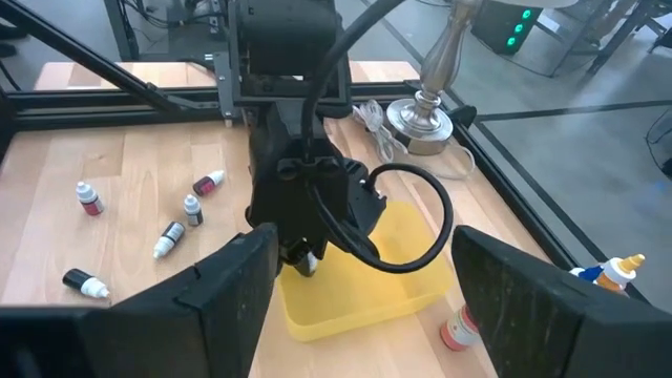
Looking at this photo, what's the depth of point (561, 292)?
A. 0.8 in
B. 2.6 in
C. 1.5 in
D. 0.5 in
B.
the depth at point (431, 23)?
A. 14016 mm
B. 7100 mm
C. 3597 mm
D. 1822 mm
C.
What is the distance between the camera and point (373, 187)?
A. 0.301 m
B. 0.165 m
A.
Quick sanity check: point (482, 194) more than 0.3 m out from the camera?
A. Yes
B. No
A.
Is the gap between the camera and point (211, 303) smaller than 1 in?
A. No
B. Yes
A.
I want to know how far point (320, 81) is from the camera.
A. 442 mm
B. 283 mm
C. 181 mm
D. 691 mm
C.
